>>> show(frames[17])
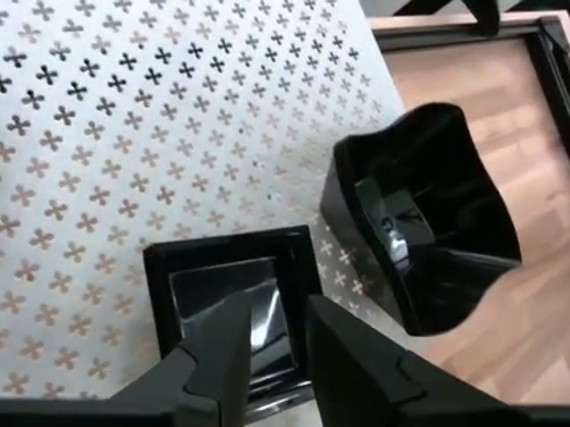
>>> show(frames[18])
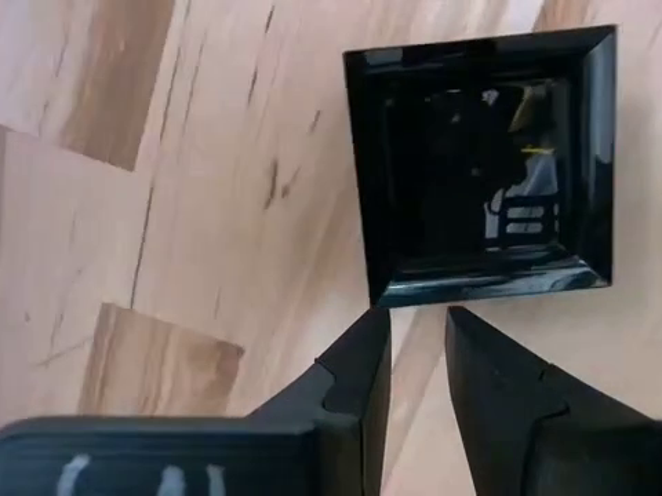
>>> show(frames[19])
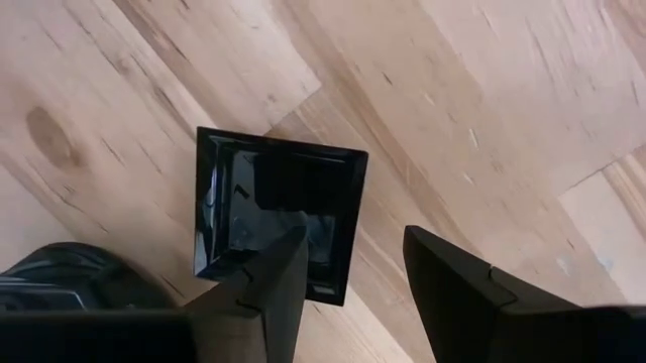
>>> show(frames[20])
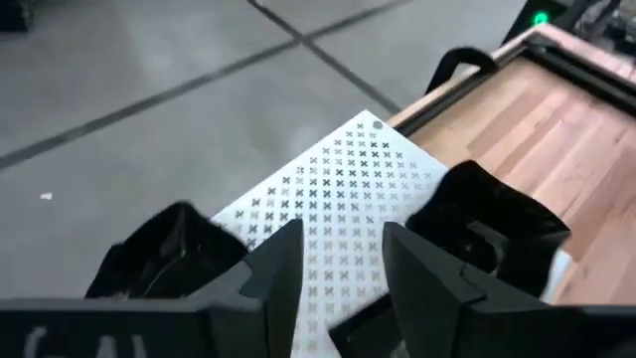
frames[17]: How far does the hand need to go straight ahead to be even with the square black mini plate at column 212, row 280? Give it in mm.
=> approximately 33 millimeters
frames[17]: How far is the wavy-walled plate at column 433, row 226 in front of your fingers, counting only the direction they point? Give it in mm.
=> approximately 115 millimeters
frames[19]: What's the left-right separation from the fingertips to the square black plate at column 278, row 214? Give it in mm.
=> 31 millimeters left
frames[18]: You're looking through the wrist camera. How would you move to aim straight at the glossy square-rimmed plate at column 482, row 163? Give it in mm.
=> 15 millimeters right; 38 millimeters up
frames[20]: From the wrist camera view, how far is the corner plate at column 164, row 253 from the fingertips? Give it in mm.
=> approximately 132 millimeters
